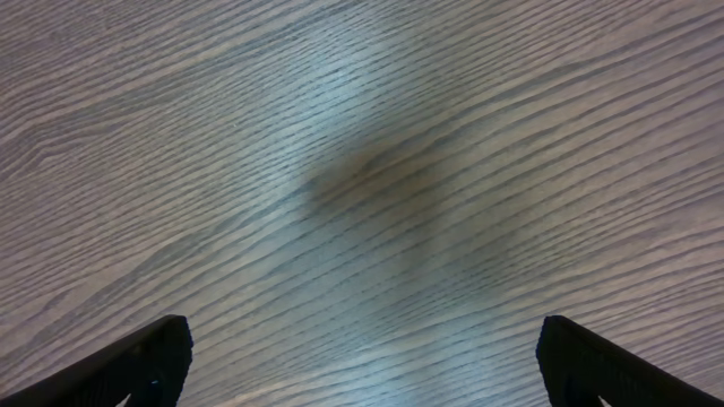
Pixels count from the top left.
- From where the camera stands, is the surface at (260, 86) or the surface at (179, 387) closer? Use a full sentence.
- The surface at (260, 86) and the surface at (179, 387) differ in depth, and the closer of them is the surface at (179, 387).
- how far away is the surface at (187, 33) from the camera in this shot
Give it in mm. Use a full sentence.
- From the lens, the surface at (187, 33) is about 211 mm away.
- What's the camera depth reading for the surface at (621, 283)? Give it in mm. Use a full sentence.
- The z-distance from the camera to the surface at (621, 283) is 237 mm.
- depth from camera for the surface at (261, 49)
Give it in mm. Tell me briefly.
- The camera depth at the surface at (261, 49) is 212 mm.
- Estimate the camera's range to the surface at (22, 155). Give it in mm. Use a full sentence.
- The distance between the lens and the surface at (22, 155) is 228 mm.
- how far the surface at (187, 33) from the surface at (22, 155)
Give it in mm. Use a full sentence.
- A string stretched from the surface at (187, 33) to the surface at (22, 155) would measure 132 mm.
